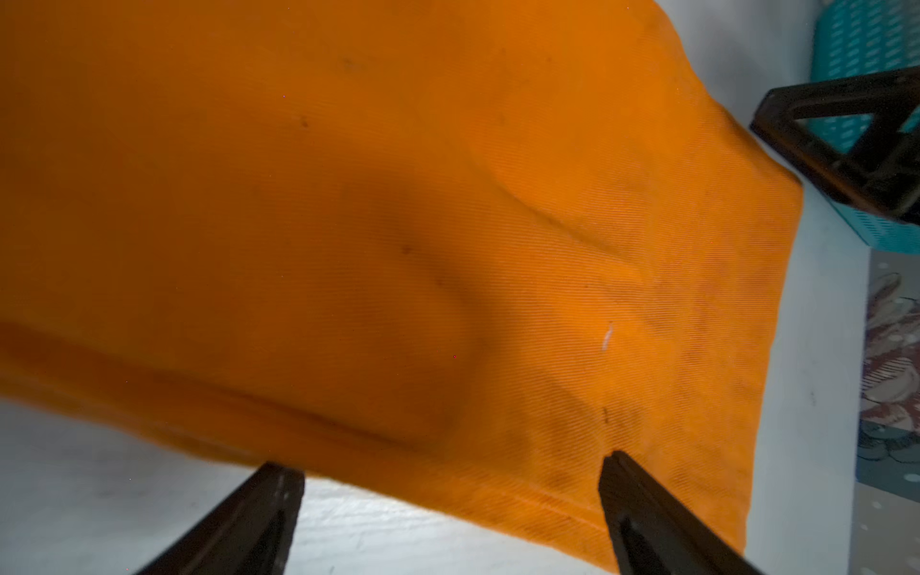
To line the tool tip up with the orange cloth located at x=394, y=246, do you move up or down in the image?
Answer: Up.
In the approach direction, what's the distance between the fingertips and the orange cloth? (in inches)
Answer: Around 1.8 inches.
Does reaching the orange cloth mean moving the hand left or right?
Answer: Left.
